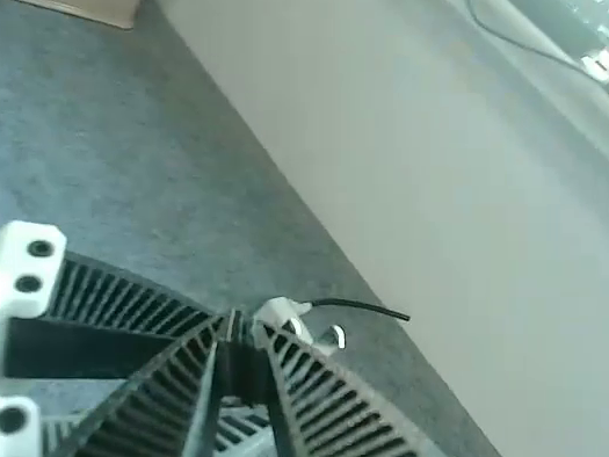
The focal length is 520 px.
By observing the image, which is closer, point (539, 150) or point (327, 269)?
point (539, 150)

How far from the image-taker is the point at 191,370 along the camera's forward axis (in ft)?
0.342

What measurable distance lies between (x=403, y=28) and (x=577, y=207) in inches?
8.19

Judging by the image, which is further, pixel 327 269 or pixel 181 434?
pixel 327 269

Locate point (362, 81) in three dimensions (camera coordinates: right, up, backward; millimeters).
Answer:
(55, 139, -495)

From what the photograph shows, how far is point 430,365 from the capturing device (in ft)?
1.651

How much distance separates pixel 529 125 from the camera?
1.348 ft

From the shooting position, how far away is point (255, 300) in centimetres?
42.3

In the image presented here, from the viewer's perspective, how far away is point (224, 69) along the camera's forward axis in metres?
0.596

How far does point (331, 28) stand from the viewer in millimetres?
504

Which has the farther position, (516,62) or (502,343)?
(502,343)

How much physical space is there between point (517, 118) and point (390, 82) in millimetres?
119

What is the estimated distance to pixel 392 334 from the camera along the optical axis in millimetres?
500

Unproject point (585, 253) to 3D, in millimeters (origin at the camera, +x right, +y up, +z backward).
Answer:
(216, -19, -409)

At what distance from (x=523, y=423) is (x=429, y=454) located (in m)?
0.446

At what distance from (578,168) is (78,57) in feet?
1.480

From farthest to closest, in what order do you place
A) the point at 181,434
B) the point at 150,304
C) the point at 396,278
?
1. the point at 396,278
2. the point at 150,304
3. the point at 181,434

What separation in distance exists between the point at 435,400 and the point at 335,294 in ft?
0.421

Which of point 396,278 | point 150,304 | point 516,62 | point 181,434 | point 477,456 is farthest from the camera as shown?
point 396,278

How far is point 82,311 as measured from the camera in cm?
12.9

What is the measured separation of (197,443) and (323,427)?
0.84 inches

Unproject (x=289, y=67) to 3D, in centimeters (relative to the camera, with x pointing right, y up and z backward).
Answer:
(-1.6, 16.8, -54.3)

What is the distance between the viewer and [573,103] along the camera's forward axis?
1.219 feet
